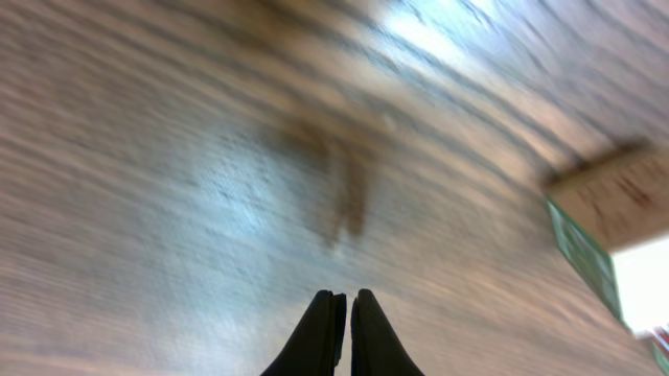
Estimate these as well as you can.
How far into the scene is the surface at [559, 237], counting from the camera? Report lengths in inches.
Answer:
4.1 inches
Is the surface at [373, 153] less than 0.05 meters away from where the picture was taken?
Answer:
no
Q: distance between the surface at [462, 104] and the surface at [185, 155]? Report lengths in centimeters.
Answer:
7.3 centimeters
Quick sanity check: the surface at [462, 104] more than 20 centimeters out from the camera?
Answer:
no
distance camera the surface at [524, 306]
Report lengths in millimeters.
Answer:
127 millimeters
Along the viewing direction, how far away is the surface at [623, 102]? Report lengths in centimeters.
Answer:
8.6 centimeters
